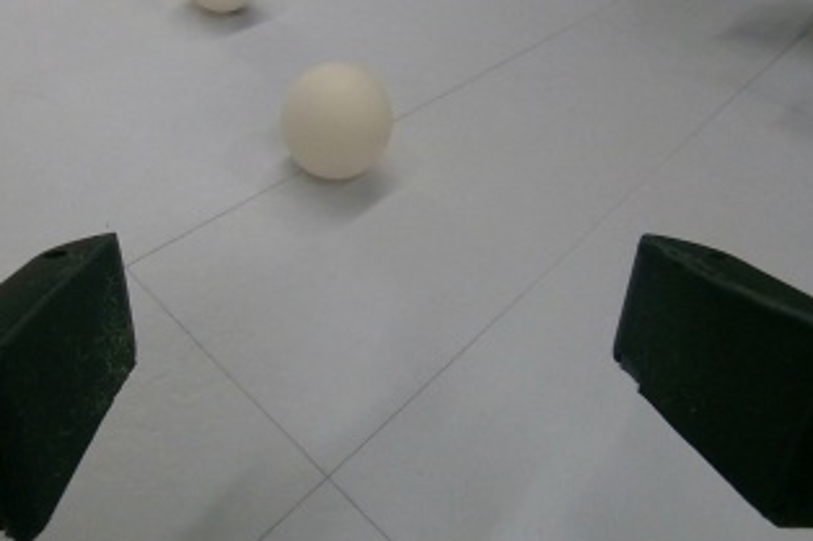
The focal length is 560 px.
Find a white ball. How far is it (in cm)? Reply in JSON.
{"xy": [337, 112], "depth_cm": 18.5}
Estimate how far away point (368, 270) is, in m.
0.186
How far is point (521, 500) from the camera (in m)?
0.143
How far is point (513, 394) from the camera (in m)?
0.162
